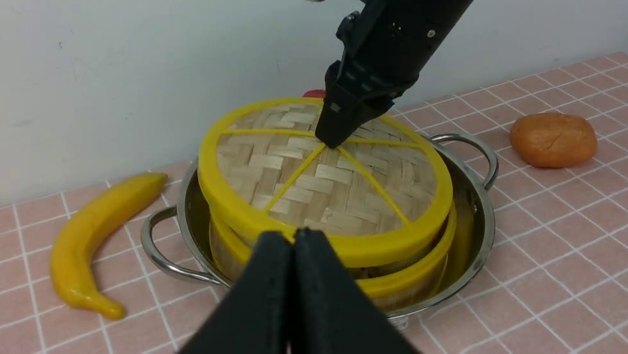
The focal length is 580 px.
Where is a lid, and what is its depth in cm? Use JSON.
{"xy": [364, 190], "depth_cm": 47.3}
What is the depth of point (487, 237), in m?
0.474
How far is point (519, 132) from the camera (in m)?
0.685
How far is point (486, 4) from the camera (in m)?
0.738
